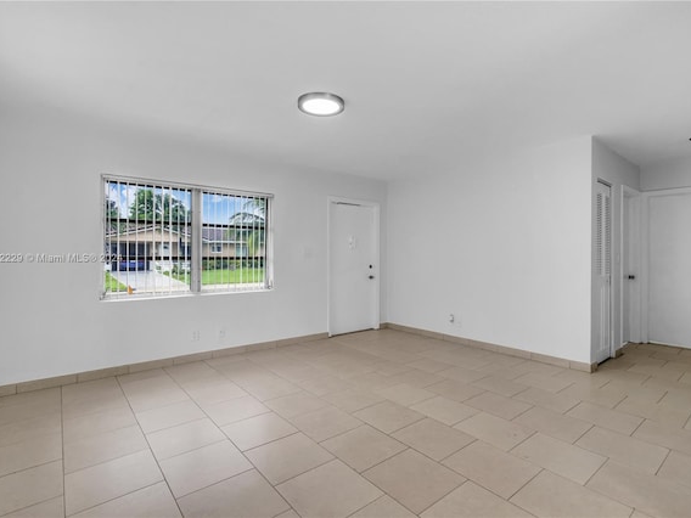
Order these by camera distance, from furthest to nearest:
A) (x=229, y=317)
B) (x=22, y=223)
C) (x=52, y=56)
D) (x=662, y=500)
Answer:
(x=229, y=317), (x=22, y=223), (x=52, y=56), (x=662, y=500)

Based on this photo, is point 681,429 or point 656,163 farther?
point 656,163

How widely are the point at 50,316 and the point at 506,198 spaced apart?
16.6 ft

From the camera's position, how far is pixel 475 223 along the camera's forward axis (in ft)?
16.6

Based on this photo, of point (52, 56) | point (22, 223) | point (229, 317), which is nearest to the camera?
point (52, 56)

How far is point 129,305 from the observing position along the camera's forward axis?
12.9 ft

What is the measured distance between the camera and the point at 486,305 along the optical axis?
16.1 ft

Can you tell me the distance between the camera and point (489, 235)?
16.0ft

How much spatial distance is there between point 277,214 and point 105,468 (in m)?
3.39

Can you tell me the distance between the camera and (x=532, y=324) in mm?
4388

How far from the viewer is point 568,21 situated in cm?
198

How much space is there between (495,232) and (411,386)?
239cm

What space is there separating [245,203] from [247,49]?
2.71 meters

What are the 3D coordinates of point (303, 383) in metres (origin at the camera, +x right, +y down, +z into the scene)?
(-0.40, 1.20, 3.61)

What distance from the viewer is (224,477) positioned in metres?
2.11

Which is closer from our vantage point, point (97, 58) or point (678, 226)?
point (97, 58)

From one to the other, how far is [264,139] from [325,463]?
3162 millimetres

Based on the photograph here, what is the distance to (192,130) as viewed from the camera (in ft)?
12.4

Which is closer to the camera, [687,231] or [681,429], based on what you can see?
[681,429]

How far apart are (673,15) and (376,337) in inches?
182

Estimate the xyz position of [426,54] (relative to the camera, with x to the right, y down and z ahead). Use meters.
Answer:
(0.51, -1.28, 2.32)

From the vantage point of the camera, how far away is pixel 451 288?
5327mm

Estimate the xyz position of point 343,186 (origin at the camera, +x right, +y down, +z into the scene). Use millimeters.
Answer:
(-22, -1105, 5734)
